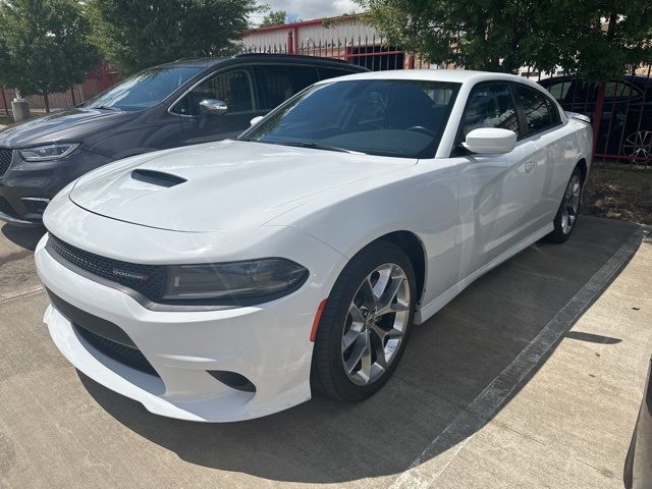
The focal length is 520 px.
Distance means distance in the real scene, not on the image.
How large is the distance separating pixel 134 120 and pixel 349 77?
2.28m

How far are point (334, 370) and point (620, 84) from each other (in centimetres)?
774

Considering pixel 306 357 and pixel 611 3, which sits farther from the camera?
pixel 611 3

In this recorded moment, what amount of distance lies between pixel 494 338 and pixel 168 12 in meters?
10.7

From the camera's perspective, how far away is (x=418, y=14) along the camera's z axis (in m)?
6.64

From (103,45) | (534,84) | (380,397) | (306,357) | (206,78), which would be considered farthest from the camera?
(103,45)

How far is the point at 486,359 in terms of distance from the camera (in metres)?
3.00

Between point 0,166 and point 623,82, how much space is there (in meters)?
8.29

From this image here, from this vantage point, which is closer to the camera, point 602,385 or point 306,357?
point 306,357

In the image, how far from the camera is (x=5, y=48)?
51.3 ft

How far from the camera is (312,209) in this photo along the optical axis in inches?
86.9

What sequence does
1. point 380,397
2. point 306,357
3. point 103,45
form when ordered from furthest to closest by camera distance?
1. point 103,45
2. point 380,397
3. point 306,357

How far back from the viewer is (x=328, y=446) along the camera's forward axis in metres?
2.31

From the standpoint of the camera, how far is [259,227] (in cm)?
209

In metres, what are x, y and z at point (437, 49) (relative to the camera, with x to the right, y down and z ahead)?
(1.47, -2.58, 6.85)

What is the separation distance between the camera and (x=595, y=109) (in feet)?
25.8

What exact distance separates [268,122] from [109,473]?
258cm

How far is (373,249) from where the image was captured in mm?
2410

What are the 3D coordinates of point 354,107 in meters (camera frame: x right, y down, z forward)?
(0.19, -0.92, 3.49)

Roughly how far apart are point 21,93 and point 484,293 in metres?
17.2

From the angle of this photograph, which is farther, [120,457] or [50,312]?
[50,312]

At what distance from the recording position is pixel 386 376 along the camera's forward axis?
270cm

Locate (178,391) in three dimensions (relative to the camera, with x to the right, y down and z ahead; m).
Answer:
(-0.60, 0.60, 2.12)
